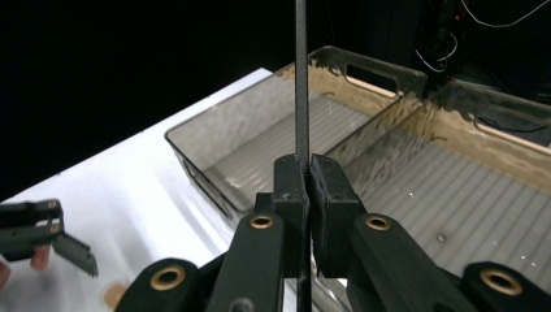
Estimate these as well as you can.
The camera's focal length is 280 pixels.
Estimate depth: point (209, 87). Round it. 50 in
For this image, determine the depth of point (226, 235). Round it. 11 in
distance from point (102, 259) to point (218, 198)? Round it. 6 in
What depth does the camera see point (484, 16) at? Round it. 50 in
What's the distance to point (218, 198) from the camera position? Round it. 10 in
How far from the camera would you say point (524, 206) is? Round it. 10 in
